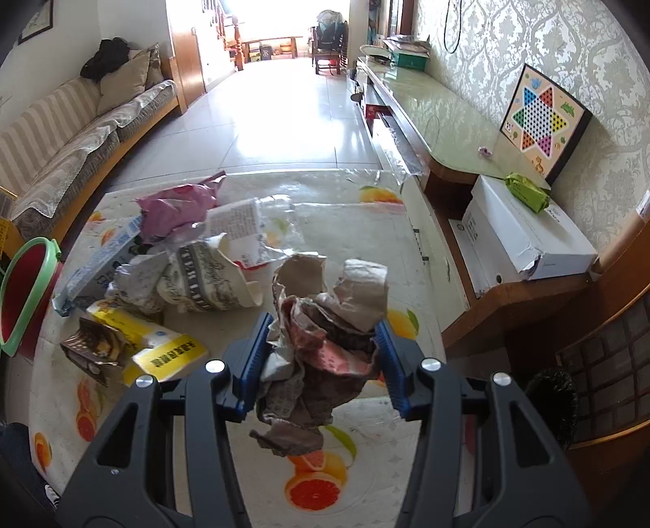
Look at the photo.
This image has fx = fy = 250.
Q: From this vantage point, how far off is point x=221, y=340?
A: 0.200 m
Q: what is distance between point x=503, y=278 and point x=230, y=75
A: 3.859 m
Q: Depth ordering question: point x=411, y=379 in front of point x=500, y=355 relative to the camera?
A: yes
